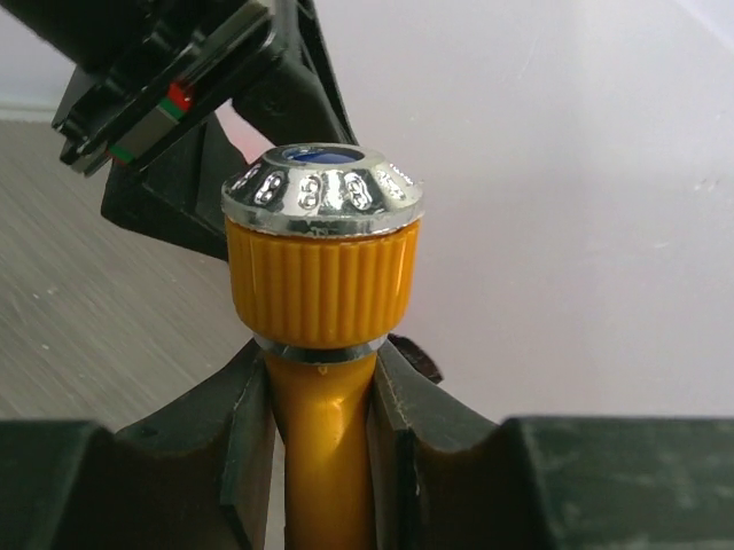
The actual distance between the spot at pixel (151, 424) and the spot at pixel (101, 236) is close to 20.4 inches.
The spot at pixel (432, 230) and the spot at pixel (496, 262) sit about 3.9 inches from each other.
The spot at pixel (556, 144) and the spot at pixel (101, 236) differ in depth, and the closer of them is the spot at pixel (101, 236).
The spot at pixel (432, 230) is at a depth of 28.3 inches.
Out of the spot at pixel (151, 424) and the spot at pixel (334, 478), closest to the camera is the spot at pixel (151, 424).
